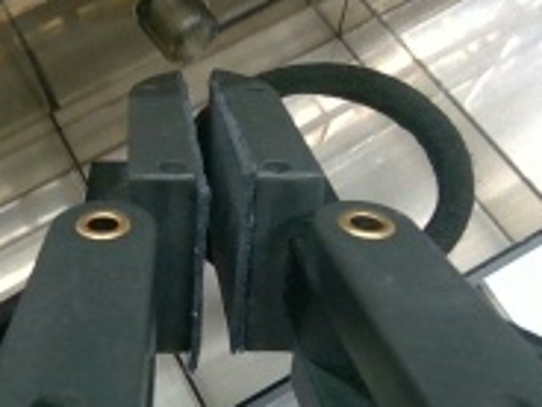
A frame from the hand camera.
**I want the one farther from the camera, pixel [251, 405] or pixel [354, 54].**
Pixel [354, 54]

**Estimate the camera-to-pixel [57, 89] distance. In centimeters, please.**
Roughly 10.6 cm

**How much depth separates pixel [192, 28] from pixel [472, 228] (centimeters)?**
Roughly 4.8 cm

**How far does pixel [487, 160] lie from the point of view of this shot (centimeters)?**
Roughly 15.5 cm

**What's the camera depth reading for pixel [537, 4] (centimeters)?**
Roughly 17.4 cm

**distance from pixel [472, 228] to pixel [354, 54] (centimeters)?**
Roughly 5.0 cm

